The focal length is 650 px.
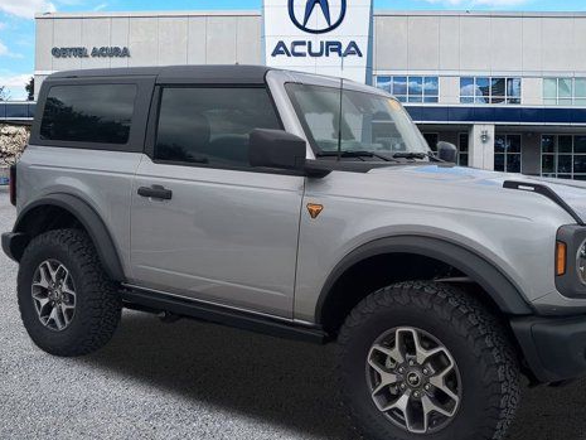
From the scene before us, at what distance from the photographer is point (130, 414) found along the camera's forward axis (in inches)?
153

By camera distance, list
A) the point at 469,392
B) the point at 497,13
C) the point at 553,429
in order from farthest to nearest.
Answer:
the point at 497,13, the point at 553,429, the point at 469,392

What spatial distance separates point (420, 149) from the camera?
4485 millimetres

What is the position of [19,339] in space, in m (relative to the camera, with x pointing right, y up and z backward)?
(-2.24, -0.99, -5.49)

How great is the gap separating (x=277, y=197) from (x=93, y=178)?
162 centimetres

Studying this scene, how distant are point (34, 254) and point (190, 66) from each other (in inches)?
71.0

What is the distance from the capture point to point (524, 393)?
4191mm

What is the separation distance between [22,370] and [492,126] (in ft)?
82.7

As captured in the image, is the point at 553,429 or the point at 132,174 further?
the point at 132,174

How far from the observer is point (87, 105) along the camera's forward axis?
4.84 m

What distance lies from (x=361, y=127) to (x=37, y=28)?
39.7 m

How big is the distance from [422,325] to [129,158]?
2395 millimetres

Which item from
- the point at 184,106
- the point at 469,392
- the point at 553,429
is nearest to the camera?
the point at 469,392

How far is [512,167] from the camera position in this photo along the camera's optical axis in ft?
113

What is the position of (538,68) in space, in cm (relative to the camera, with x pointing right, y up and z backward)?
(1331, 820, -3452)

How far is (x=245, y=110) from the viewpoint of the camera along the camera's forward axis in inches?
155

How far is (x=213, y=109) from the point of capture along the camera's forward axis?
13.5 feet

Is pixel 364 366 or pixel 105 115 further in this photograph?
pixel 105 115

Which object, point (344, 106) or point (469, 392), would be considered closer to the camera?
point (469, 392)

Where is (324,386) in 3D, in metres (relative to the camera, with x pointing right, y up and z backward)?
(0.21, -1.12, -4.35)

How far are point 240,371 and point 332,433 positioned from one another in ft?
4.01

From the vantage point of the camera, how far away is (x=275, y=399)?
4.12 metres

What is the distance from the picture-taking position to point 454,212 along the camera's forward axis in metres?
3.09
